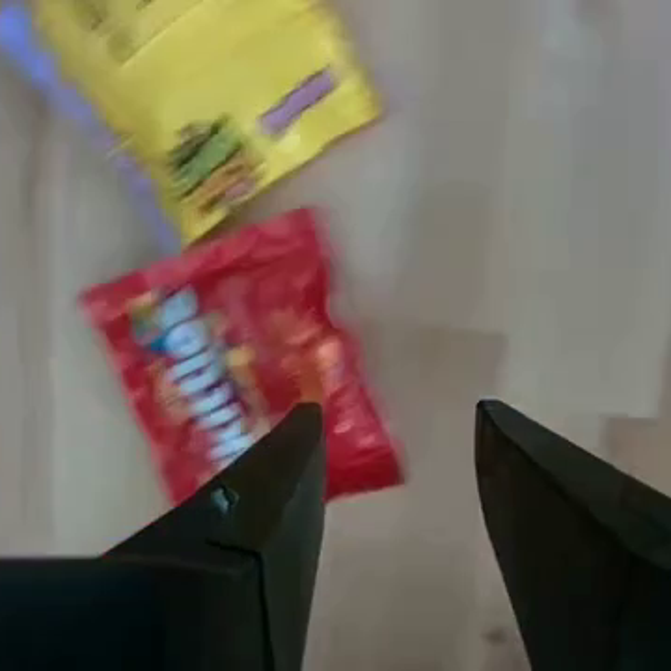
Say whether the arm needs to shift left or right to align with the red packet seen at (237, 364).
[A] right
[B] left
B
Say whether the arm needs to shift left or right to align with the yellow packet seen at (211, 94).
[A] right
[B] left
B
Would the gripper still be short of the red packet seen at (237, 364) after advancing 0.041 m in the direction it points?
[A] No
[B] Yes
B
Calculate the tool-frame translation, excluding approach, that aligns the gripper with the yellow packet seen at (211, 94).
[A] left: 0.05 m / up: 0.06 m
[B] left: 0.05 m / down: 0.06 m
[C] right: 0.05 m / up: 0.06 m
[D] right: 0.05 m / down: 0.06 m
A
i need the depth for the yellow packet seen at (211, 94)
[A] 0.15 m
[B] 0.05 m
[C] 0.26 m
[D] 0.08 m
A
